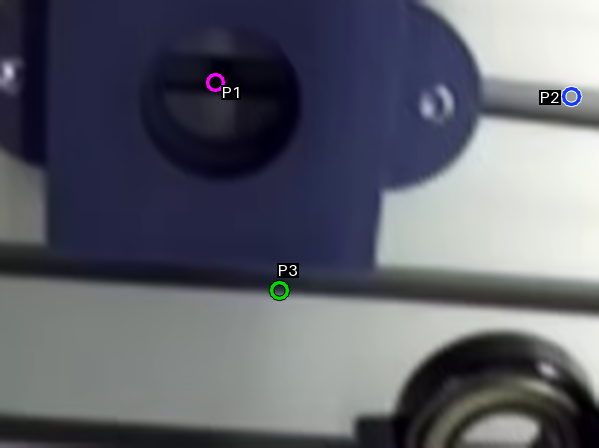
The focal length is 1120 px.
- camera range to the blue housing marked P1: 26.1 centimeters.
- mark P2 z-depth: 26.9 centimeters.
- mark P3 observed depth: 28.1 centimeters.
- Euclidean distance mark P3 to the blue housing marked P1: 5.6 centimeters.
